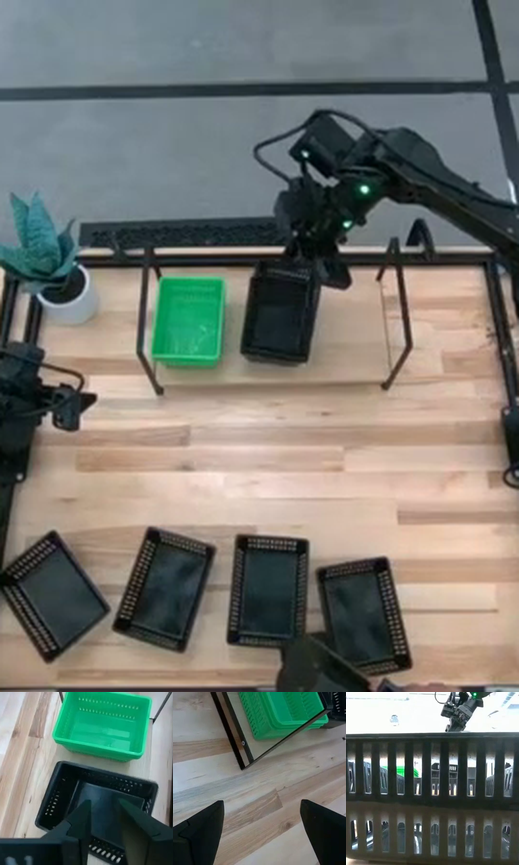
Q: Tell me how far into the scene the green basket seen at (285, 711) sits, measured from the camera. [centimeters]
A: 29.5 cm
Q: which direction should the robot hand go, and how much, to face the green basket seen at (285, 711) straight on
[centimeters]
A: right: 6.0 cm, then up: 7.7 cm
